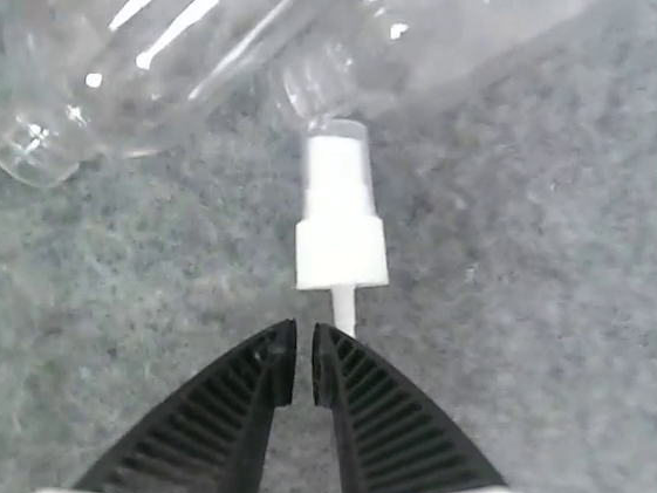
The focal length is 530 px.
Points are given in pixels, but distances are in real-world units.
Now find how far the spot at pixel (x=68, y=255) is from the spot at pixel (x=257, y=305). 5.0 cm
distance from camera to the spot at pixel (x=336, y=139)? 14.2 cm
Estimate the distance from the camera to the spot at pixel (x=68, y=255). 13.8 cm
the depth at the spot at pixel (x=634, y=461)? 17.5 cm
distance from camera to the spot at pixel (x=552, y=491)? 16.7 cm
What's the camera's distance to the spot at pixel (x=257, y=305)? 14.8 cm
